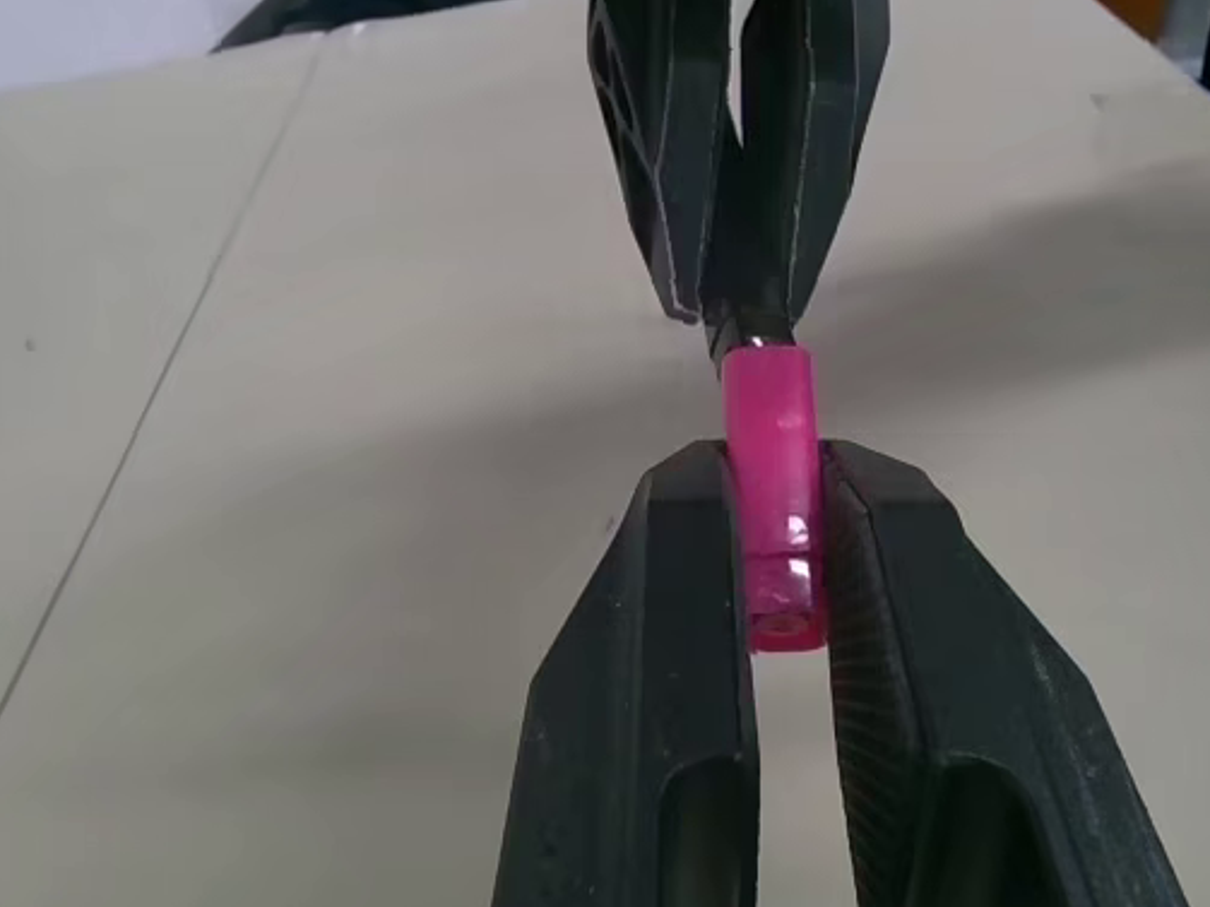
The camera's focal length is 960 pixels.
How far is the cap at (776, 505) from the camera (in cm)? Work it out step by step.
Physical size ~ 3.1 cm
Edges: (765, 342), (786, 651)
Size in pixels = sqrt((786 - 765)**2 + (651 - 342)**2) = 310 px
Depth = focal length * physical size / size in pixels = 960 * 3.1 / 310 = 9.6 cm
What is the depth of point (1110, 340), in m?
0.26
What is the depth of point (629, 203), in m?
0.11
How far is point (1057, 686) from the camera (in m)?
0.07
